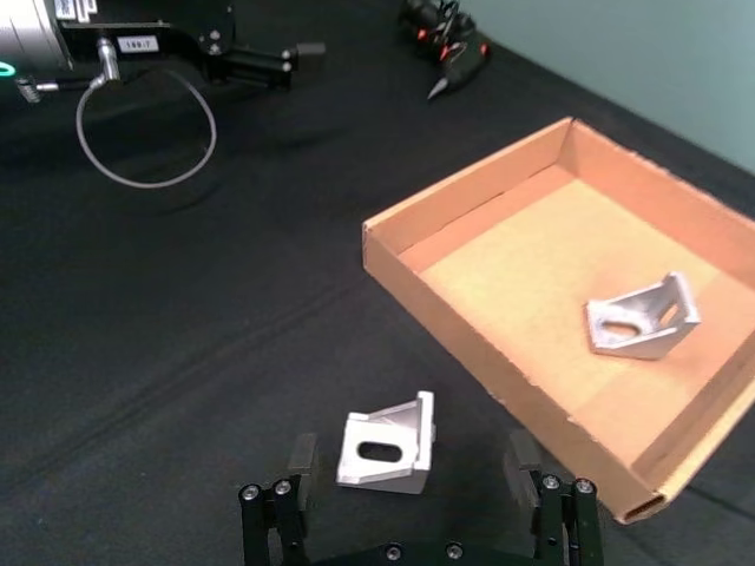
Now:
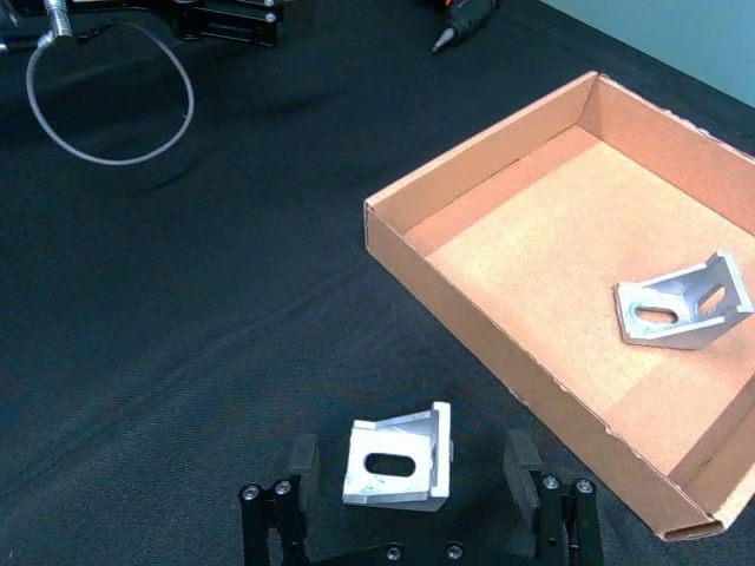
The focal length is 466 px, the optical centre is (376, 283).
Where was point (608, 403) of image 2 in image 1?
[576, 404]
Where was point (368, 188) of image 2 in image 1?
[367, 213]
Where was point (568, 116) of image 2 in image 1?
[547, 156]
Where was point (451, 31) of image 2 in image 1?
[445, 81]
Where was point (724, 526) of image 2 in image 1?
[667, 498]
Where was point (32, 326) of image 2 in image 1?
[63, 326]
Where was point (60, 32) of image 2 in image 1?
[111, 76]
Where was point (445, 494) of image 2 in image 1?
[426, 468]
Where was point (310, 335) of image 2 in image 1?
[312, 340]
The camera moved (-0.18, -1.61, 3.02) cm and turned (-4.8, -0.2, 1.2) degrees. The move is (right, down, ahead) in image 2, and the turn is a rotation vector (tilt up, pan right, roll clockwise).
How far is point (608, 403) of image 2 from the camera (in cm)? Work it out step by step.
Match in image 1: (576, 404)
Lens distortion: small
With the camera's turn undone = (576, 404) rotated by (4.8, 0.2, -1.2) degrees = (576, 359)
Shift in y = 359 − 403 = -44 px
Pixels from centre = 359 − 283 = 76 px
Depth = (focal length × move down − pixels from centre × move ahead) ÷ shift = (466 × (-1.61) − 76 × 3.02) ÷ (-44) = (-750.26 − 229.52) ÷ (-44) = -979.78 ÷ (-44) = 22.3 cm
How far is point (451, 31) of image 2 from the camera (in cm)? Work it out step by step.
Match in image 1: (445, 81)
Lens distortion: small
With the camera's turn undone = (445, 81) rotated by (4.8, 0.2, -1.2) degrees = (445, 31)
Shift in x = 445 − 451 = -6 px, too small to triangulate
Depth ≈ 39.2 cm
